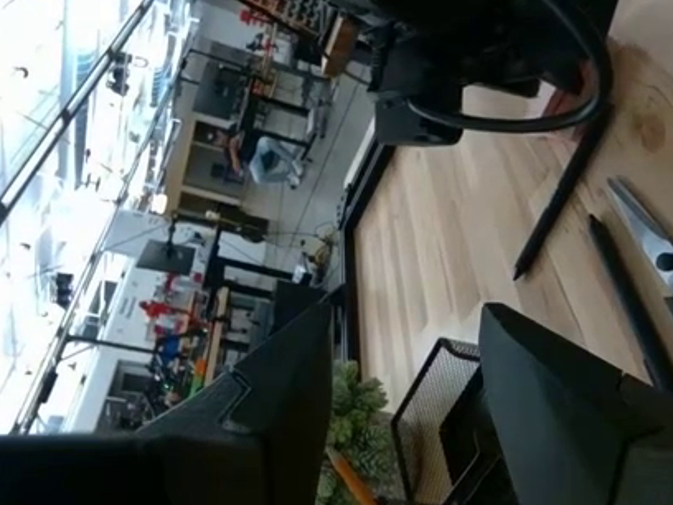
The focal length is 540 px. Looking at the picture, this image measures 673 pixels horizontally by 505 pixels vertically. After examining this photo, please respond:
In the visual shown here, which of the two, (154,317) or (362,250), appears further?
(154,317)

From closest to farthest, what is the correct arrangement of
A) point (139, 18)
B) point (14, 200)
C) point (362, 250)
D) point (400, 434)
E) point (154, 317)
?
point (400, 434) < point (362, 250) < point (14, 200) < point (154, 317) < point (139, 18)

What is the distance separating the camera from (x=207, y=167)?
17.000 ft

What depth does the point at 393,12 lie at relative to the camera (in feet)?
0.828

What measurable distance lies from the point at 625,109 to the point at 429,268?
0.290m

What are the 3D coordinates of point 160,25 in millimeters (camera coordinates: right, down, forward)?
(-1657, -2152, 5095)

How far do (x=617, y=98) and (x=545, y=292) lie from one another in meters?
0.144

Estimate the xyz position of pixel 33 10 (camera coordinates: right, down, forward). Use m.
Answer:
(-2.464, -1.976, 4.429)

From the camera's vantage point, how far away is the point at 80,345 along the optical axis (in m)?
4.510

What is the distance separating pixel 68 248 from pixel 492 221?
16.329 ft

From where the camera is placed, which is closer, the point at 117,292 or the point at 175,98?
the point at 117,292

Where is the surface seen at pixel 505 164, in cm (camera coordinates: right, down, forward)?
(15.6, -8.1, 48.1)

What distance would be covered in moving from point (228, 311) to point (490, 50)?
425.2 centimetres

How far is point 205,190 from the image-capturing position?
201.56 inches

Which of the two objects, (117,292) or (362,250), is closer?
(362,250)

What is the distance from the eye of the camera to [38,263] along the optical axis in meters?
4.691

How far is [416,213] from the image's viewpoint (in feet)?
2.188

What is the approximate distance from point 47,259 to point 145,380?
1.383 meters

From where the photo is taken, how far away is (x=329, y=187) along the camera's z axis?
17.600ft

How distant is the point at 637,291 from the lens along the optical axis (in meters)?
0.298

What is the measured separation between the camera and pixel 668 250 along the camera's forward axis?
10.96 inches

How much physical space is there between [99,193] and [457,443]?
5.053 metres

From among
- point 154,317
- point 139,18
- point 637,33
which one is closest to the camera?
point 637,33
